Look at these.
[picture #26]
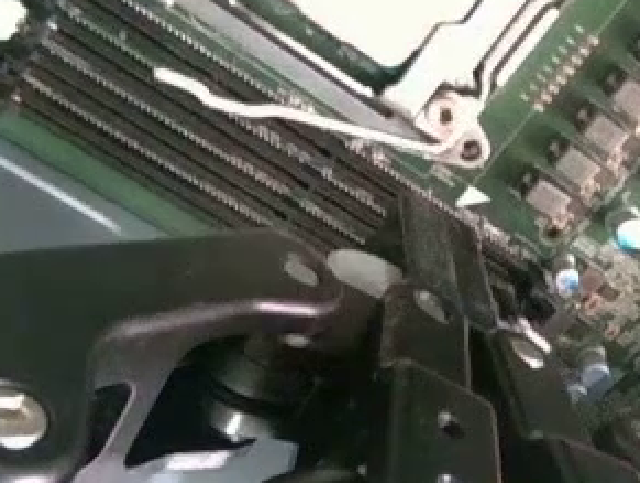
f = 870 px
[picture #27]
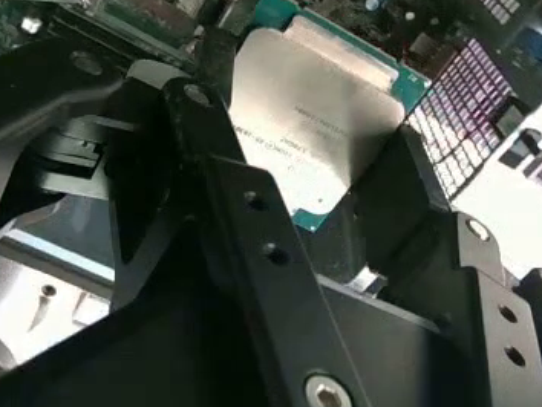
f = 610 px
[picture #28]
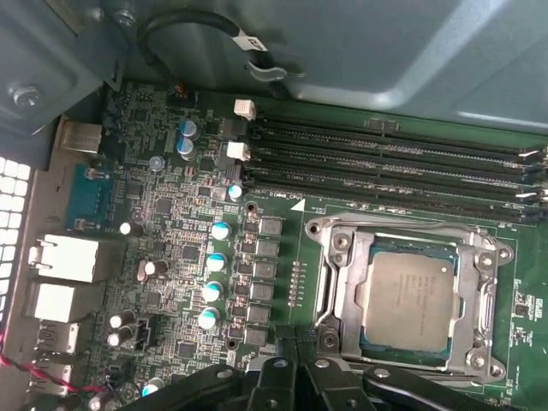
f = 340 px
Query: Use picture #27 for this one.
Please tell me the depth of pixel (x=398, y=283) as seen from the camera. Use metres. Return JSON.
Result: {"estimate_m": 0.121}
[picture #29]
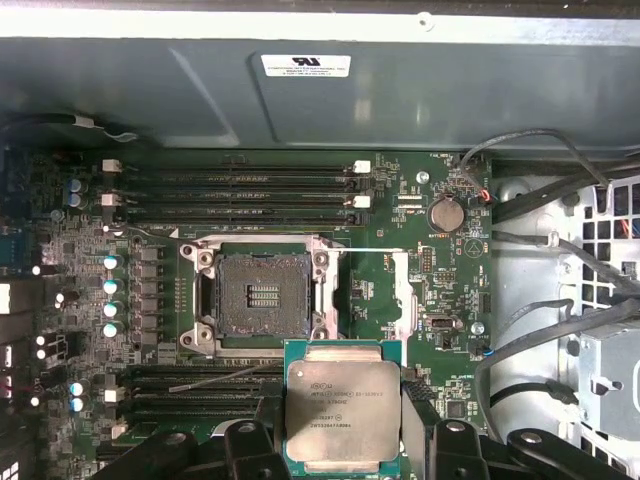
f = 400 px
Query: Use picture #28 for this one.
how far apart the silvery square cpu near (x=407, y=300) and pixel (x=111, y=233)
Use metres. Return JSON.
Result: {"estimate_m": 0.146}
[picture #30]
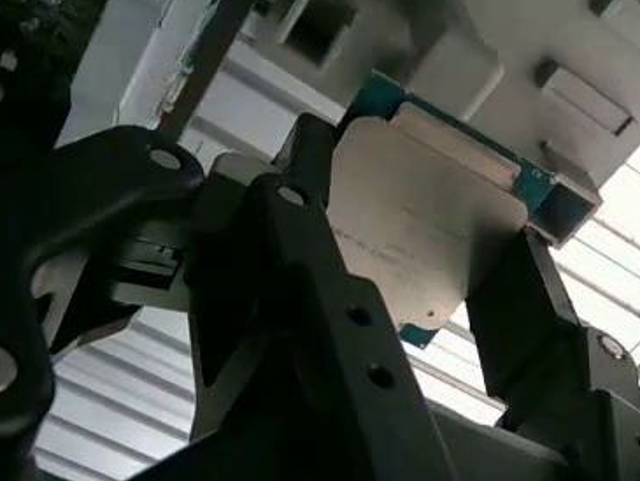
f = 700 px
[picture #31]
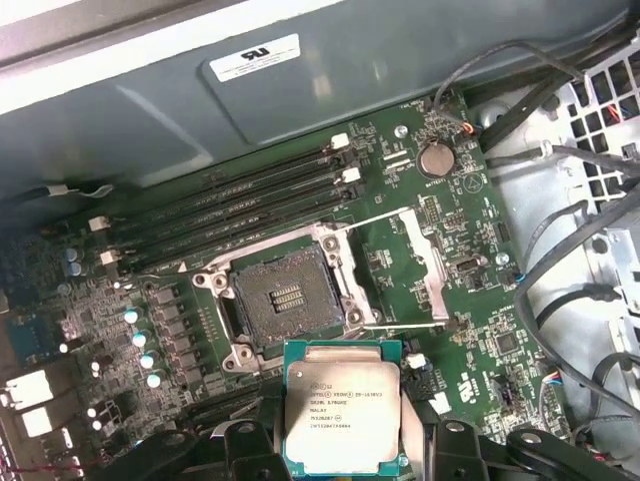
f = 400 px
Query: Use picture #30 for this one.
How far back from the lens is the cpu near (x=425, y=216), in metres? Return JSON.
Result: {"estimate_m": 0.142}
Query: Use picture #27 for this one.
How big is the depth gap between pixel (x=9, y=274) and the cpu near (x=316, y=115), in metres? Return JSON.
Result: {"estimate_m": 0.337}
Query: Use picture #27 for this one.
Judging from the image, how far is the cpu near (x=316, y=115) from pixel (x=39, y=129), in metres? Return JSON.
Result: {"estimate_m": 0.070}
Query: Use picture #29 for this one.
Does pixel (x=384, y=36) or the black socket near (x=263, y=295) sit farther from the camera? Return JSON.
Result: {"estimate": "black socket near (x=263, y=295)"}
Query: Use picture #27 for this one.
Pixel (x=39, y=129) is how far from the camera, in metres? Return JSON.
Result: {"estimate_m": 0.090}
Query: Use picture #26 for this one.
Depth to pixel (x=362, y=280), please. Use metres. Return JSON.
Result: {"estimate_m": 0.130}
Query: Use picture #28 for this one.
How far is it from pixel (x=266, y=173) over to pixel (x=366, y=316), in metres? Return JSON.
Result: {"estimate_m": 0.084}
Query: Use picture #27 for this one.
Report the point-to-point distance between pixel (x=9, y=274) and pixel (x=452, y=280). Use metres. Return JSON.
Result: {"estimate_m": 0.444}
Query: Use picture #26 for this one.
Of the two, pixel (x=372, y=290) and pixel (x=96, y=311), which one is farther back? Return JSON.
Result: {"estimate": "pixel (x=372, y=290)"}
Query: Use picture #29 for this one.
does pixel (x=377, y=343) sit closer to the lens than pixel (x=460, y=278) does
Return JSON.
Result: {"estimate": true}
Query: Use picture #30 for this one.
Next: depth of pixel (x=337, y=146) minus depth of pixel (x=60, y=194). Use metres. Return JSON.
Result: {"estimate_m": 0.045}
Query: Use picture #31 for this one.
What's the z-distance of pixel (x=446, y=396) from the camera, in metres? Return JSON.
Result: {"estimate_m": 0.250}
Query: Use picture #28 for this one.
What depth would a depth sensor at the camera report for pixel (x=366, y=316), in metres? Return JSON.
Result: {"estimate_m": 0.158}
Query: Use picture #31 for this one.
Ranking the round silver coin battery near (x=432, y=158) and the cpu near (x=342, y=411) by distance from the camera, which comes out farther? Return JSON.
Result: {"estimate": "round silver coin battery"}
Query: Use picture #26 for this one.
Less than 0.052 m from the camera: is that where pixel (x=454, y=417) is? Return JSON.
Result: {"estimate": false}
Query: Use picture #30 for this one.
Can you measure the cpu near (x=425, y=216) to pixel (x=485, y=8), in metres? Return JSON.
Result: {"estimate_m": 0.255}
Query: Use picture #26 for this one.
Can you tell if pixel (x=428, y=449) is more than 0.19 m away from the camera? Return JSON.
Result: {"estimate": false}
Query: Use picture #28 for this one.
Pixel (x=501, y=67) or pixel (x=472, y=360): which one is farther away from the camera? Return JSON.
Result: {"estimate": "pixel (x=472, y=360)"}
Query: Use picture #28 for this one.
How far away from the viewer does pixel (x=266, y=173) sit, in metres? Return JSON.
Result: {"estimate_m": 0.171}
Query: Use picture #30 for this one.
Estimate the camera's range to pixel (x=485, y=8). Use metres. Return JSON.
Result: {"estimate_m": 0.359}
